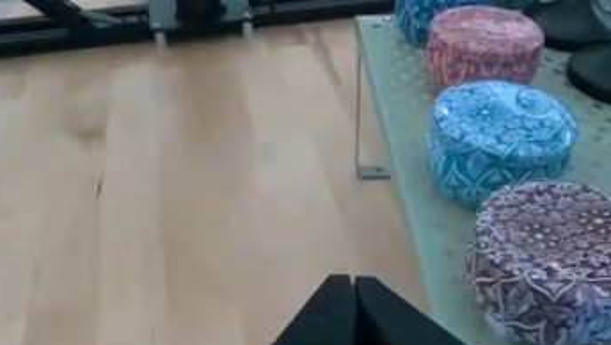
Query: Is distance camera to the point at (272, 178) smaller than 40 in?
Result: Yes.
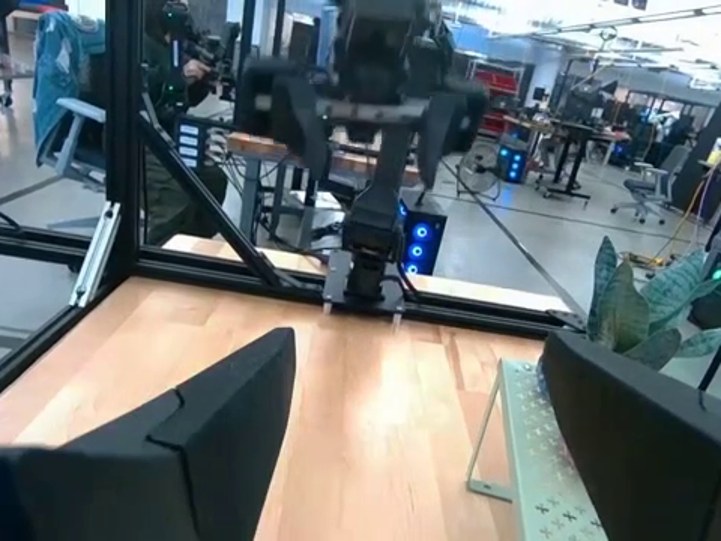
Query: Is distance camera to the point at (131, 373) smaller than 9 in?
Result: No.
